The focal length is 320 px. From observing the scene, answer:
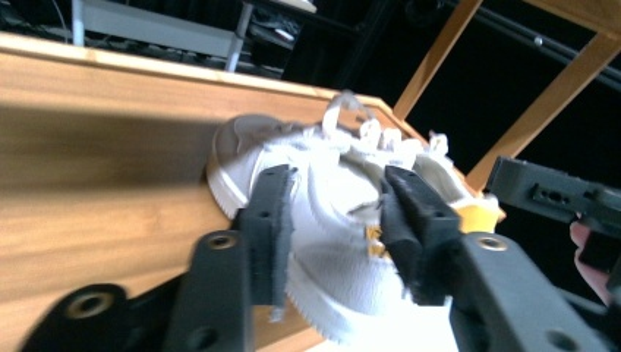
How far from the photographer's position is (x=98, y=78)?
0.23m

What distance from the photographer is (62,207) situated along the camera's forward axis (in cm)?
14.6

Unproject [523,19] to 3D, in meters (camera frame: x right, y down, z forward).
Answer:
(0.672, -0.494, 0.995)

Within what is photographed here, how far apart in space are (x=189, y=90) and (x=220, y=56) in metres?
1.73

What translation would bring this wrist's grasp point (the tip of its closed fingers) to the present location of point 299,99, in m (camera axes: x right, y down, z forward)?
(-0.022, -0.094, 0.243)

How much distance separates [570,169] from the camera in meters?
0.95

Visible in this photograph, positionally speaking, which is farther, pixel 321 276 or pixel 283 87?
pixel 283 87

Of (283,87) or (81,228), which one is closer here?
(81,228)

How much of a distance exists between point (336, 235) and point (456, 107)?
3.961 feet

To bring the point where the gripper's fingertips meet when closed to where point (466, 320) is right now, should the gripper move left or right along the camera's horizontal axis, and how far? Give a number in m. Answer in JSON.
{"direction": "right", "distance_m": 0.024}

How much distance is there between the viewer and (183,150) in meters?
0.21

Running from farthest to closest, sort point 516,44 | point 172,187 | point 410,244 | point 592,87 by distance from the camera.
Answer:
point 516,44 > point 592,87 > point 172,187 > point 410,244

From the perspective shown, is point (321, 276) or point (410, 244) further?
point (321, 276)

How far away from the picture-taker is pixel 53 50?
0.743ft

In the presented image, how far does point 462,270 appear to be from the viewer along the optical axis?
0.226ft

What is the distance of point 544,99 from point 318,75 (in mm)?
1392

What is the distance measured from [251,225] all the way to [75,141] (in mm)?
160

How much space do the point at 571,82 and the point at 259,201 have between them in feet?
1.06

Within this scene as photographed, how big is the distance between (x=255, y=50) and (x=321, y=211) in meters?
2.12

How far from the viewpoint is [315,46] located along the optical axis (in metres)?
1.53

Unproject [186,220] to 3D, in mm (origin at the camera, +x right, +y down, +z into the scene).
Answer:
(-66, 24, 170)

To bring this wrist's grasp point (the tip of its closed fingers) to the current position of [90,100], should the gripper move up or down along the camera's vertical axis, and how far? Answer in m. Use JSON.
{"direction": "up", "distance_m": 0.058}

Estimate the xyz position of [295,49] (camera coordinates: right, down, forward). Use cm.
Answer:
(-7.8, -63.9, 159.6)

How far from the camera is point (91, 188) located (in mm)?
160

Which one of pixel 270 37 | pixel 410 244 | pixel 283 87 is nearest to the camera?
pixel 410 244

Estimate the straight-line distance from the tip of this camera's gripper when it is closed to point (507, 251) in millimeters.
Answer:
57

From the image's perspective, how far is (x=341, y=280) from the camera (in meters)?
0.10
